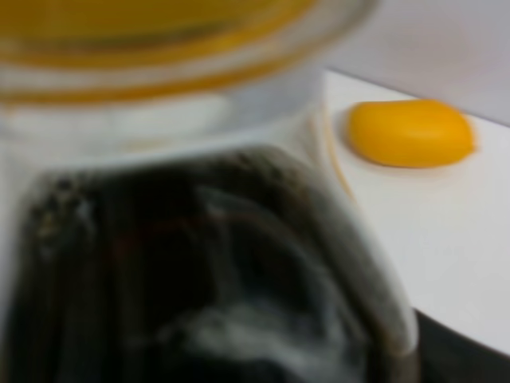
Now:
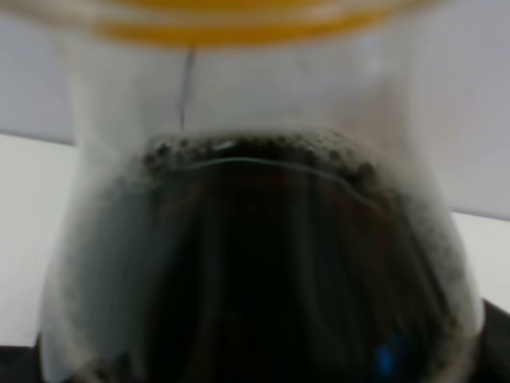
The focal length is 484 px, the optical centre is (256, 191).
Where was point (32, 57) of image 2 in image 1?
out of view
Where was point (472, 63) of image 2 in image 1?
out of view
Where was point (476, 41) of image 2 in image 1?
out of view
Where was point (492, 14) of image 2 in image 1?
out of view
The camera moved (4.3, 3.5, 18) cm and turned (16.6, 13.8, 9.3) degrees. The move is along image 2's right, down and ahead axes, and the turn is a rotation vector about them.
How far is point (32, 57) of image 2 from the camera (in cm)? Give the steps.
Same point in image 1: out of view, so can't triangulate
Depth by eye ≈ 36.1 cm
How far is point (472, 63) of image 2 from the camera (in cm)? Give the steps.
Same point in image 1: out of view, so can't triangulate
Depth by eye ≈ 30.7 cm
